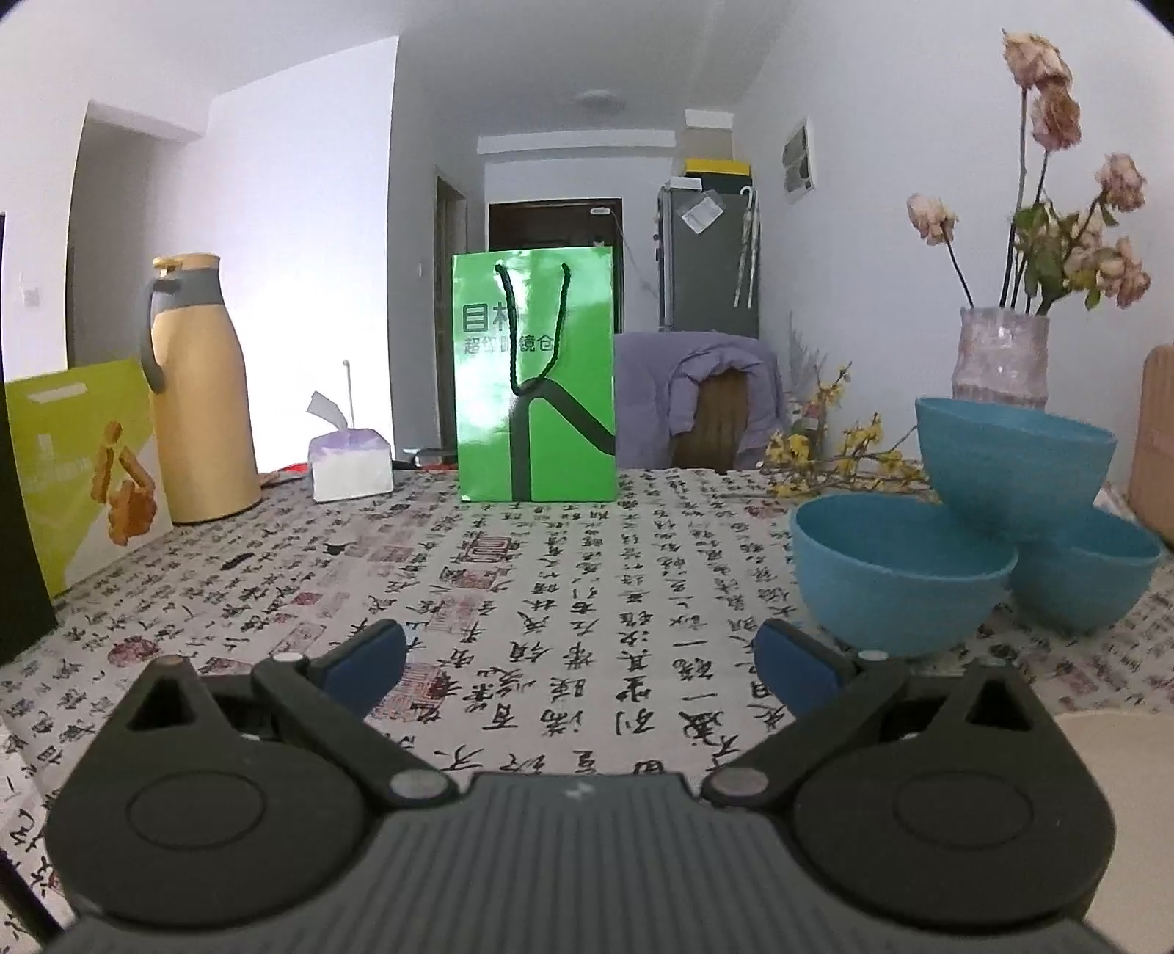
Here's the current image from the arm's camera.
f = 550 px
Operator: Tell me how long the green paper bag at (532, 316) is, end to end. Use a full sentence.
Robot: The span of the green paper bag at (532, 316) along its longest direction is 28.5 cm.
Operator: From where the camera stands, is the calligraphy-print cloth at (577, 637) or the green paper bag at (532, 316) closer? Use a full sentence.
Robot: Of the calligraphy-print cloth at (577, 637) and the green paper bag at (532, 316), nearest the camera position is the calligraphy-print cloth.
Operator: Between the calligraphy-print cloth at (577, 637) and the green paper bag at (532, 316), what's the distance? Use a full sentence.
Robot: Between the calligraphy-print cloth at (577, 637) and the green paper bag at (532, 316), the distance is 37.5 cm.
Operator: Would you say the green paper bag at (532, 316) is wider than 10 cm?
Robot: yes
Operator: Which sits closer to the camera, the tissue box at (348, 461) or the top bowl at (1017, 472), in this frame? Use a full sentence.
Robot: The nearer to the camera, of the tissue box at (348, 461) and the top bowl at (1017, 472), is the top bowl.
